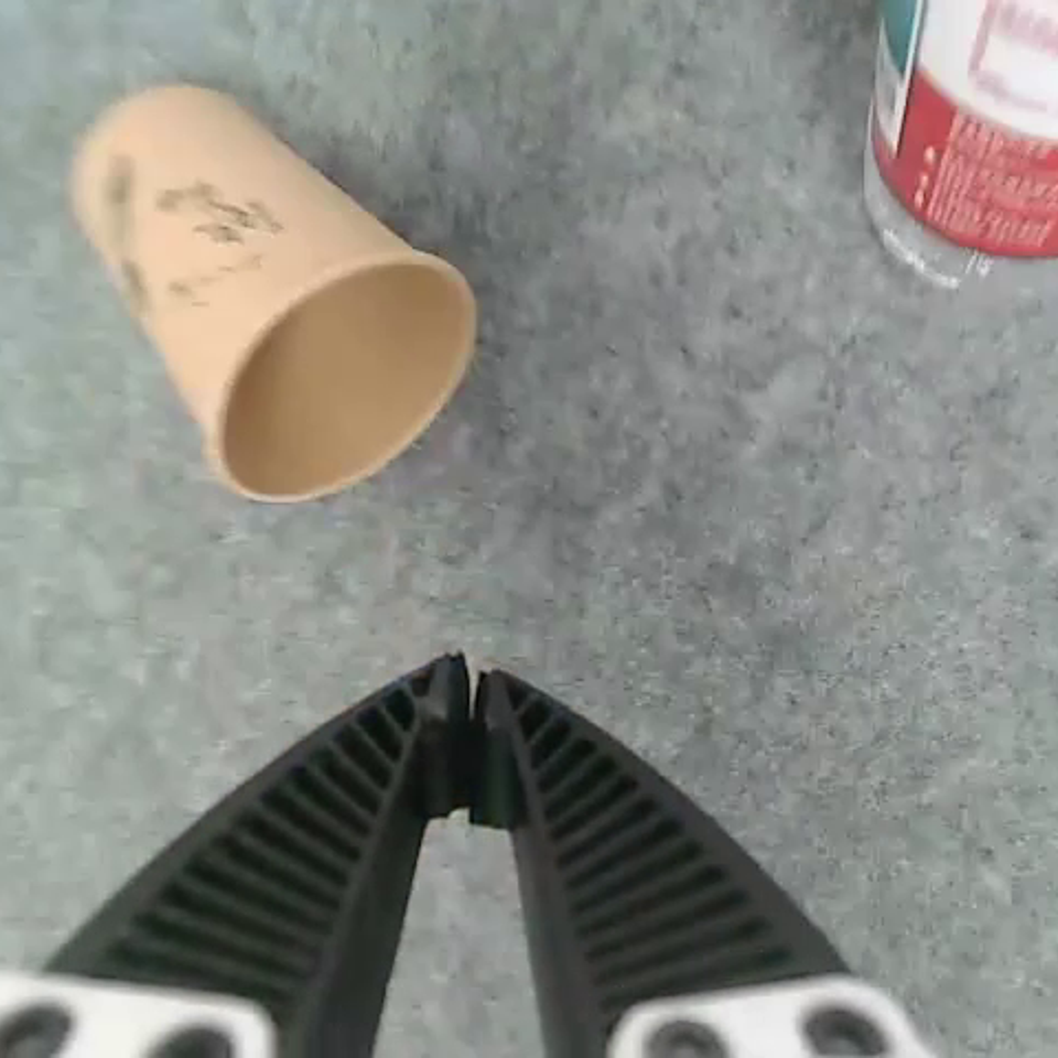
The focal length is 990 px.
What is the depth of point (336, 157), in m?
0.286
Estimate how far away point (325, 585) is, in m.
0.280
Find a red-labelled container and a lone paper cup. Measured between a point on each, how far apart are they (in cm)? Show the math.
Red-labelled container: at (1037, 122), depth ≈ 15.2 cm
Lone paper cup: at (287, 298), depth ≈ 20.4 cm
Offset in the image plane ≈ 12.8 cm
Depth offset = 20.4 - 15.2 = 5.2 cm
Total distance = √(offset in the image plane² + depth offset²) = √(12.8² + 5.2²) = 13.8 cm
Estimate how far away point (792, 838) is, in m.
0.240
